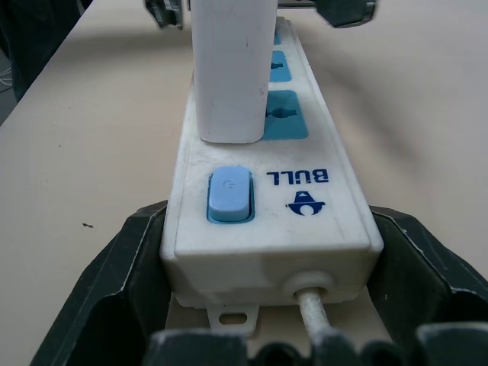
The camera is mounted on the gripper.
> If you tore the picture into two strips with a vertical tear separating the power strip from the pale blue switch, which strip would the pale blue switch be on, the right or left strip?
left
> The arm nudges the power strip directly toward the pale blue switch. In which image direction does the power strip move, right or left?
left
